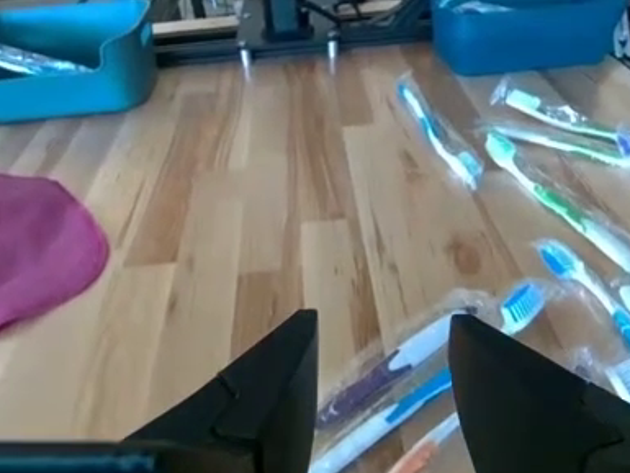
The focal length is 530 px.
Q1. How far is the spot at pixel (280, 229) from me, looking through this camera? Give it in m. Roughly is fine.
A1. 0.39 m from the camera.

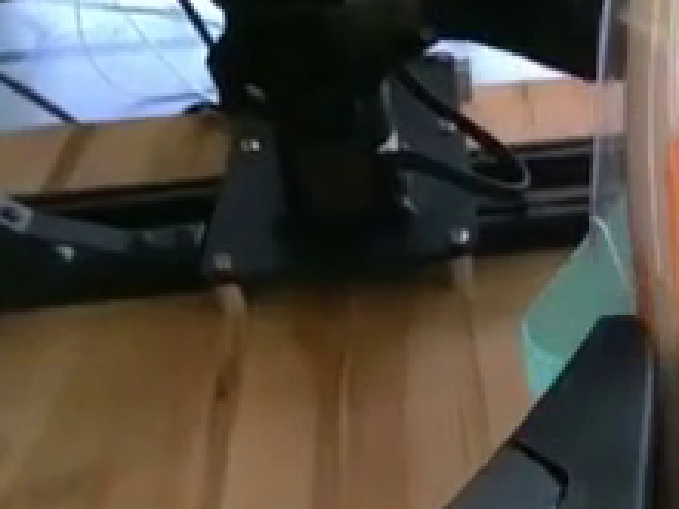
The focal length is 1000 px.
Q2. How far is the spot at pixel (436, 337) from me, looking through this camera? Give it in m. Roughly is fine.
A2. 0.45 m from the camera.

